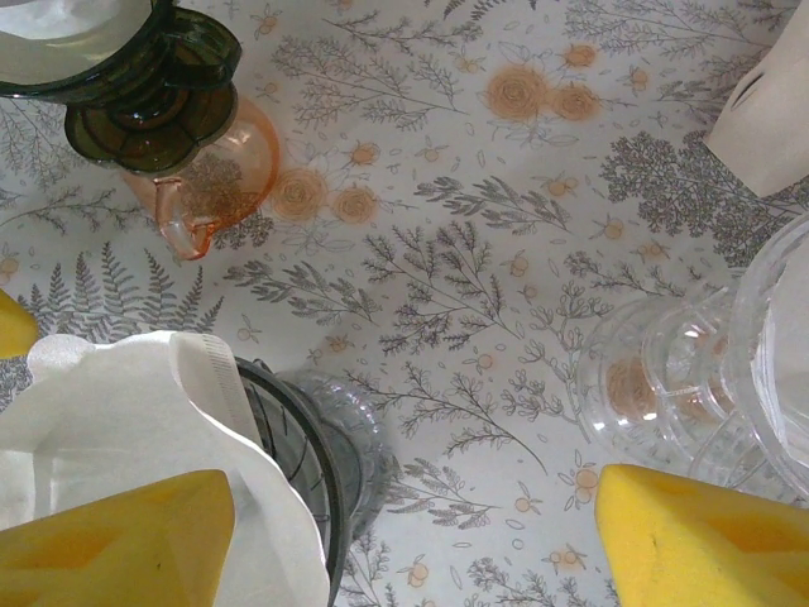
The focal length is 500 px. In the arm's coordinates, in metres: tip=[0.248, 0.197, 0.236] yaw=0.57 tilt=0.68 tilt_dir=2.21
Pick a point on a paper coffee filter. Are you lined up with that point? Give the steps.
Paper coffee filter: at (105, 424)
Where the gripper would land if lowered straight down: (431, 445)
Gap right in the picture ≈ -0.098 m
Gap up in the picture ≈ 0.014 m
Picture right, in the arm's axes = (cos(yaw), sin(yaw)) = (cos(0.57), sin(0.57)) = (0.842, 0.540)
Picture up, in the arm's axes = (-sin(yaw), cos(yaw)) = (-0.540, 0.842)
Move = gap right * picture right + gap up * picture up = -0.098 * (0.842, 0.540) + 0.014 * (-0.540, 0.842) = (-0.090, -0.041) m
Target = tip + move = (0.248, 0.197) + (-0.090, -0.041) = (0.158, 0.156) m
Length of the move = sqrt((-0.090)^2 + (-0.041)^2) = 0.099 m
Lined up (within 0.02 m)? 0.099 >= 0.02, so no
